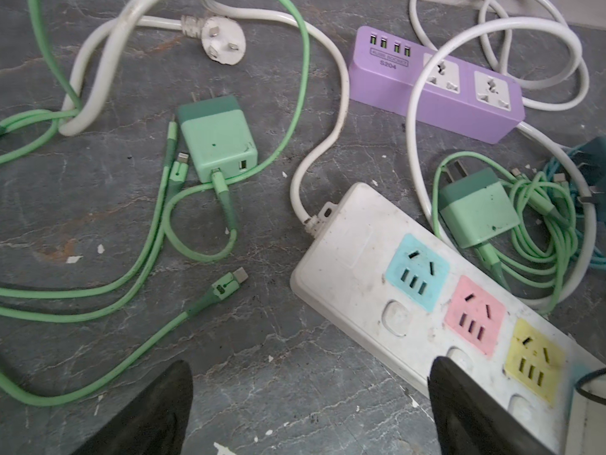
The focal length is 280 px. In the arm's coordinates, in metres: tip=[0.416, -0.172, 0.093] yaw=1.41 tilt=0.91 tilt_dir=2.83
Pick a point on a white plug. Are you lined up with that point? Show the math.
White plug: pixel (222, 33)
Spot straight below the gripper: (284, 372)
Gap right in the image: about -0.060 m
Gap up in the image: about 0.221 m
Image right, in the arm's axes = (cos(yaw), sin(yaw)) = (cos(1.41), sin(1.41)) = (0.160, 0.987)
Image up, in the arm's axes = (-sin(yaw), cos(yaw)) = (-0.987, 0.160)
Move = gap right * image right + gap up * image up = -0.060 * (0.160, 0.987) + 0.221 * (-0.987, 0.160) = (-0.228, -0.024) m
New position = tip + move = (0.416, -0.172) + (-0.228, -0.024) = (0.188, -0.196) m
Distance to move = sqrt((-0.228)^2 + (-0.024)^2) = 0.229 m
Lined up (within 0.02 m)? 0.229 >= 0.02, so no
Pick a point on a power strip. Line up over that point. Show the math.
Power strip: pixel (377, 276)
Spot straight below the gripper: (284, 372)
Gap right in the image: about 0.049 m
Gap up in the image: about 0.047 m
Image right, in the arm's axes = (cos(yaw), sin(yaw)) = (cos(1.41), sin(1.41)) = (0.160, 0.987)
Image up, in the arm's axes = (-sin(yaw), cos(yaw)) = (-0.987, 0.160)
Move = gap right * image right + gap up * image up = 0.049 * (0.160, 0.987) + 0.047 * (-0.987, 0.160) = (-0.039, 0.056) m
New position = tip + move = (0.416, -0.172) + (-0.039, 0.056) = (0.377, -0.116) m
Distance to move = sqrt((-0.039)^2 + 0.056^2) = 0.068 m
Lined up to begin with (within 0.02 m)? 0.068 >= 0.02, so no
